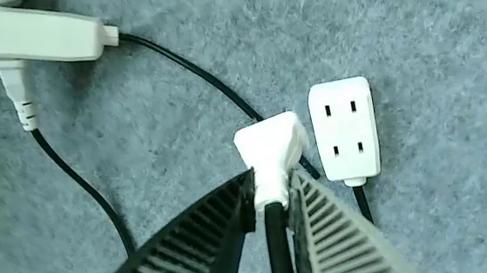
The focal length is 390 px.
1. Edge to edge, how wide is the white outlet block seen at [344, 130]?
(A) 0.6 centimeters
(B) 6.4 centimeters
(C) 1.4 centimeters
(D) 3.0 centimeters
D
